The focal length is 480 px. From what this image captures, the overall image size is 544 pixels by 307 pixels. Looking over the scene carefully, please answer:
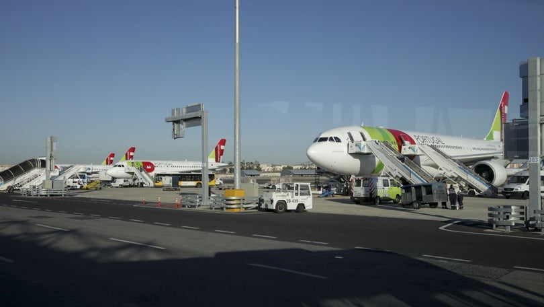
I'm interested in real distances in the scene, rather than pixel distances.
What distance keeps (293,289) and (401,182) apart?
97.8ft

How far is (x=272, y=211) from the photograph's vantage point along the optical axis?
2950 centimetres

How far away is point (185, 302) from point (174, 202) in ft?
108

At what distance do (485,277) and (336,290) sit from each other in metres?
3.44

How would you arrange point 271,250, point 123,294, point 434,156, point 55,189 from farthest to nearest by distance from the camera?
point 55,189, point 434,156, point 271,250, point 123,294

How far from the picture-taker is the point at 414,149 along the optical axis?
42.7m

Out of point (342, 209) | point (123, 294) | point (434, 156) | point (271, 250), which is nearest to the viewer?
point (123, 294)

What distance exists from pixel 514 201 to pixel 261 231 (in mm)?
24808

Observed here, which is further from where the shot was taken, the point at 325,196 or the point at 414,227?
the point at 325,196

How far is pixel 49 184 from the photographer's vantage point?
52969mm

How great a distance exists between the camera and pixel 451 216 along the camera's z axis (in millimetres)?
25359

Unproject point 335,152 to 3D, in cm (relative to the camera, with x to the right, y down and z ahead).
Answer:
(513, -8, 3869)

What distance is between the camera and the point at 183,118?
34219mm

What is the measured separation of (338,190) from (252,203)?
19246 millimetres

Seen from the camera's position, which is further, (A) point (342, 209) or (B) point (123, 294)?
(A) point (342, 209)

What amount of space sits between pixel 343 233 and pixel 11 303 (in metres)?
12.1

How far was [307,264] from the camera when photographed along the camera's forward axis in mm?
11617

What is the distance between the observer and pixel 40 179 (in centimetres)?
6856

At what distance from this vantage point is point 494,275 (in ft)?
33.4

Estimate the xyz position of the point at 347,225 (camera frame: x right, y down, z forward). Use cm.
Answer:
(335, 317, 2123)

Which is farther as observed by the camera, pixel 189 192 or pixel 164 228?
pixel 189 192

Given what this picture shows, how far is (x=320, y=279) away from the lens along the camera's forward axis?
987cm

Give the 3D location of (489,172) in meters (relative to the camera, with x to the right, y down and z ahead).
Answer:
(20.33, 1.72, 44.62)
